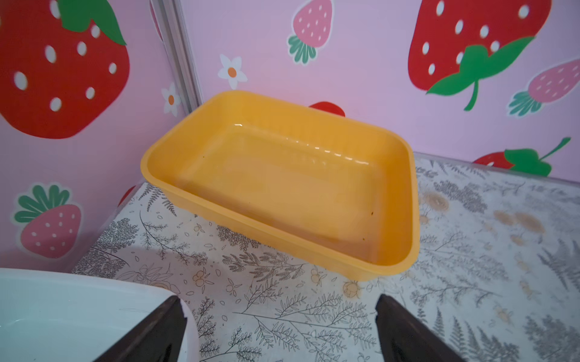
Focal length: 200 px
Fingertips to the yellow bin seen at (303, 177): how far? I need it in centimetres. 26
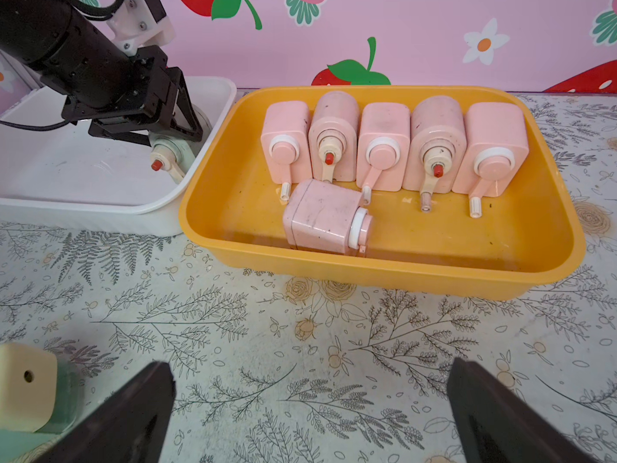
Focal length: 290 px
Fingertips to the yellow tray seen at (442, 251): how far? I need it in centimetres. 26
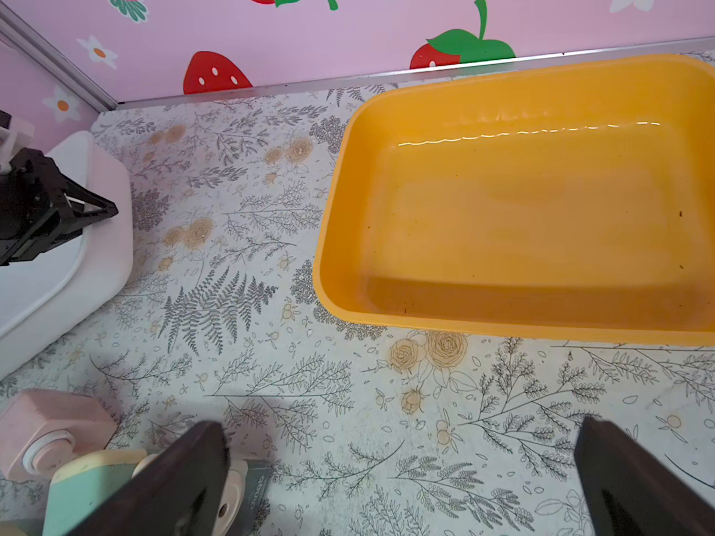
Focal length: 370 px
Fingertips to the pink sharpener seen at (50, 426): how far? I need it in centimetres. 43
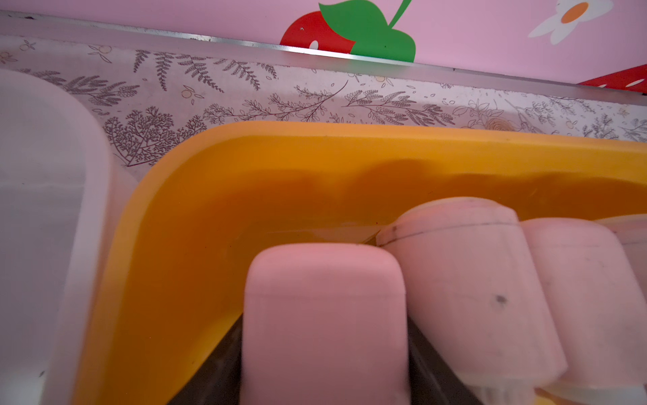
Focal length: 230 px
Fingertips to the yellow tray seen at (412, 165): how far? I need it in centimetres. 10
